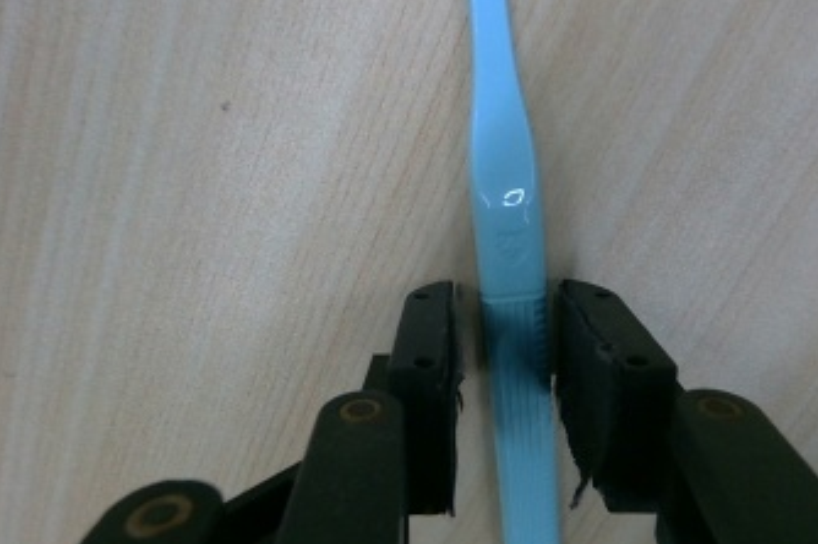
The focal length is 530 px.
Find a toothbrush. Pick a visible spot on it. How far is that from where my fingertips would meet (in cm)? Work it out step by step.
Where the fingertips would meet: pixel (510, 322), depth ≈ 11.4 cm
Toothbrush: pixel (503, 167), depth ≈ 9.0 cm
Forward = object depth - fingertip depth = 9.0 - 11.4 = -2.4 cm
Right of the fingertips ≈ -0.3 cm
Down from the fingertips ≈ -2.8 cm
Total distance = sqrt(forward^2 + right^2 + down^2) = sqrt((-2.4)^2 + (-0.3)^2 + (-2.8)^2) = 3.7 cm
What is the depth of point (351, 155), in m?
0.10
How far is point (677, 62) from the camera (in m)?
0.10
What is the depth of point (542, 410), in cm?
9.6
